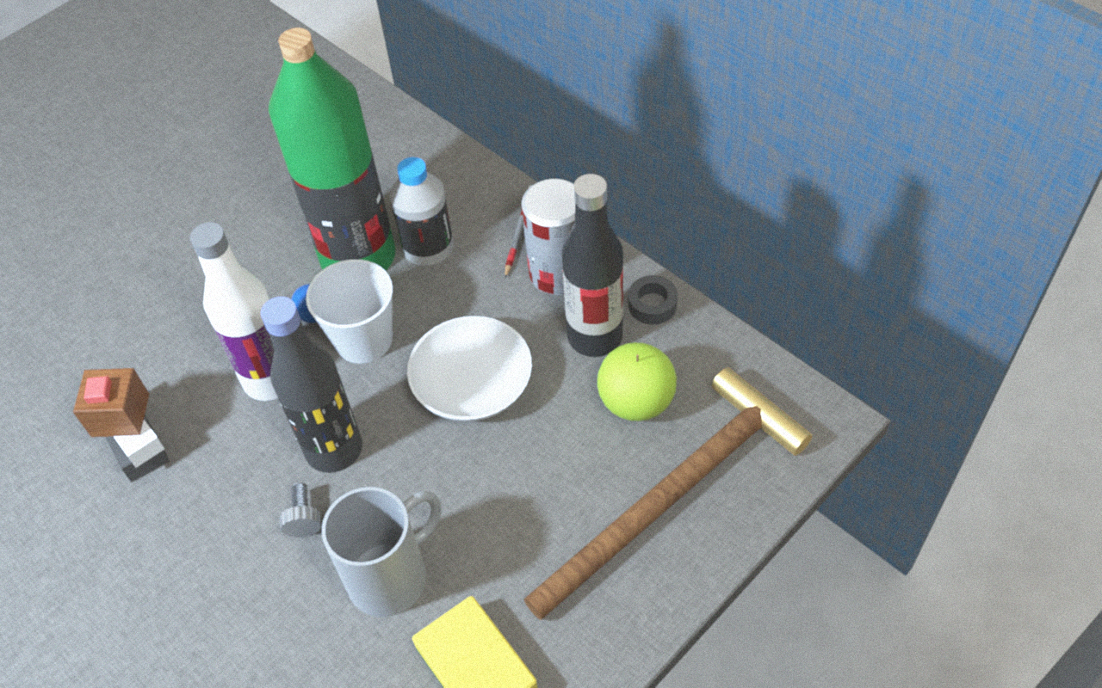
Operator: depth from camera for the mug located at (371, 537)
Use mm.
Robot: Roughly 1089 mm.
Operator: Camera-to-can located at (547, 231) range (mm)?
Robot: Roughly 1185 mm.
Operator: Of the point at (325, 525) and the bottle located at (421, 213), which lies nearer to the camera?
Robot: The point at (325, 525).
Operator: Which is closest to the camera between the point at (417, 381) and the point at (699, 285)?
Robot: The point at (417, 381).
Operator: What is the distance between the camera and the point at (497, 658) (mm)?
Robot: Roughly 1012 mm.
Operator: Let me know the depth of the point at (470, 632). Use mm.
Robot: Roughly 1027 mm.
